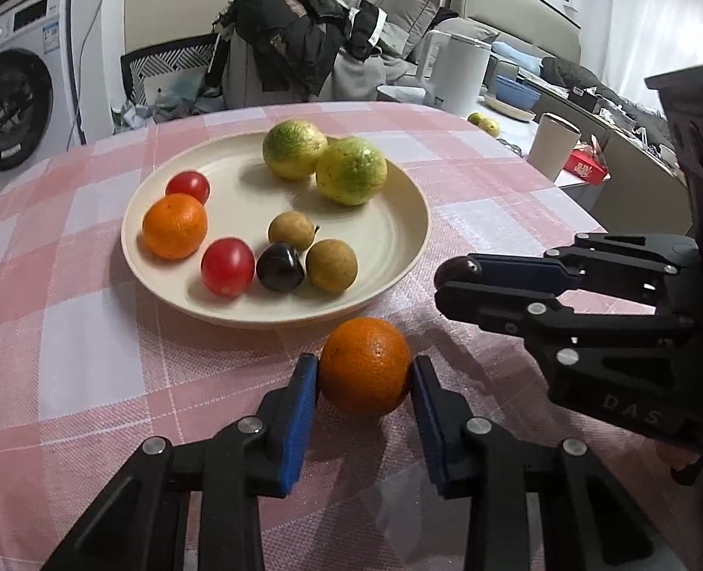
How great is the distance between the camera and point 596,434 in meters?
0.15

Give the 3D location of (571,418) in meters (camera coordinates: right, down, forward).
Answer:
(0.138, 0.086, 0.159)

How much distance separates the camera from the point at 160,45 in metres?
1.17

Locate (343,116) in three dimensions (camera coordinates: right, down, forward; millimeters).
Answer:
(-14, -238, 416)

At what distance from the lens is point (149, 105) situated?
1370mm

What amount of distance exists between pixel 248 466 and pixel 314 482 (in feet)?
0.26

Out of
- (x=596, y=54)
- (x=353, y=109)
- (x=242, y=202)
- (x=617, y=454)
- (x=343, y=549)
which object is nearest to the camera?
(x=343, y=549)

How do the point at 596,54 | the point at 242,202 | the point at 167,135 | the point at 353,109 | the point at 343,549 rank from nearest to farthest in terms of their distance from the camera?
the point at 343,549
the point at 242,202
the point at 167,135
the point at 353,109
the point at 596,54

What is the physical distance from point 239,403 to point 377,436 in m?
0.07

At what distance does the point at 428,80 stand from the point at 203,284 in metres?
0.92

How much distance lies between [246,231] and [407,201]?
12.4cm

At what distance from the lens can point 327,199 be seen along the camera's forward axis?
10.31 inches

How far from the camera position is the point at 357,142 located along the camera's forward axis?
0.751 ft

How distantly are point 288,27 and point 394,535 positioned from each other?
1225 mm

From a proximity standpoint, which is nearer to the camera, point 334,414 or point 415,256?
point 334,414

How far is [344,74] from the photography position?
1092mm

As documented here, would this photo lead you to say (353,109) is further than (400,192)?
Yes

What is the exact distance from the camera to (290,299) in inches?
7.53

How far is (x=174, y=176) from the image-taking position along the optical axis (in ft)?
0.71

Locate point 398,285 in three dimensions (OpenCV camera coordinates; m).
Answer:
(0.031, 0.000, 0.215)

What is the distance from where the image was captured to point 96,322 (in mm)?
159

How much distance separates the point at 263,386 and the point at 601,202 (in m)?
1.35

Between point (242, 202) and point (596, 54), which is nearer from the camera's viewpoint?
point (242, 202)
